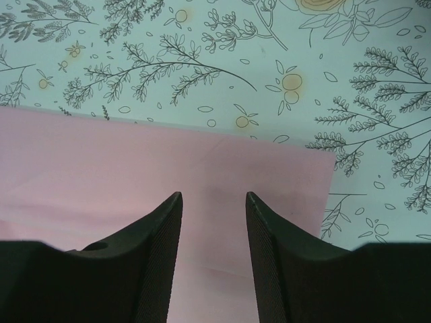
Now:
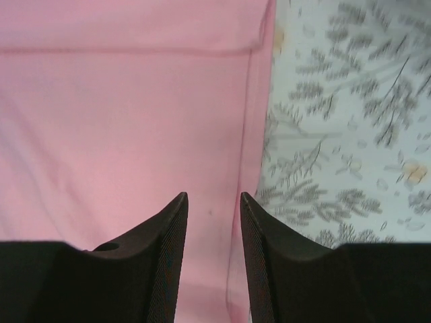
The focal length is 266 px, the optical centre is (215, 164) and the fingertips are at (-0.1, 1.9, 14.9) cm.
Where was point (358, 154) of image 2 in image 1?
[385, 219]
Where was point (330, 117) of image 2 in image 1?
[352, 173]
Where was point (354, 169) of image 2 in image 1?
[380, 234]
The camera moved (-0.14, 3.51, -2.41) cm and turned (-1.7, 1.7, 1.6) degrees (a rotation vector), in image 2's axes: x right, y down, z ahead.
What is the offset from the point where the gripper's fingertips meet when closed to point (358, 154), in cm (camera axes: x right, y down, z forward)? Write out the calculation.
In image 1: (385, 219)
Lens distortion: small
Corrected for the turn = (385, 219) rotated by (1.7, -1.7, -1.6) degrees = (375, 205)
Disparity in y = 205 - 154 = 51 px
Pixels from centre = 205 - 164 = 41 px
Depth = (focal length * move down - pixels from centre * move ahead) / disparity = (266 * 3.51 - 41 * (-2.41)) / 51 = (933.66 - (-98.81)) / 51 = 1032.47 / 51 = 20.2 cm
Right of the camera = (x - centre x) * depth / focal length = (358 - 215) * 20.2 / 266 = 10.9 cm
Down from the camera = (y - centre y) * depth / focal length = (154 - 164) * 20.2 / 266 = -0.8 cm
From the fingertips = (right, down, depth) - fingertips = (10.9, -0.8, 20.2) - (-0.1, 1.9, 14.9) = (11.0, -2.7, 5.3) cm
Between the fingers? no
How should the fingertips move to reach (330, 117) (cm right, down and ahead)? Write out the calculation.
In image 1: (352, 173)
Lens distortion: small
Corrected for the turn = (352, 173) rotated by (1.7, -1.7, -1.6) degrees = (342, 161)
Disparity in y = 161 - 117 = 44 px
Pixels from centre = 161 - 164 = -3 px
Depth = (focal length * move down - pixels from centre * move ahead) / disparity = (266 * 3.51 - (-3) * (-2.41)) / 44 = (933.66 - 7.23) / 44 = 926.43 / 44 = 21.1 cm
Right of the camera = (x - centre x) * depth / focal length = (330 - 215) * 21.1 / 266 = 9.1 cm
Down from the camera = (y - centre y) * depth / focal length = (117 - 164) * 21.1 / 266 = -3.7 cm
From the fingertips = (right, down, depth) - fingertips = (9.1, -3.7, 21.1) - (-0.1, 1.9, 14.9) = (9.2, -5.6, 6.2) cm
Between the fingers? no
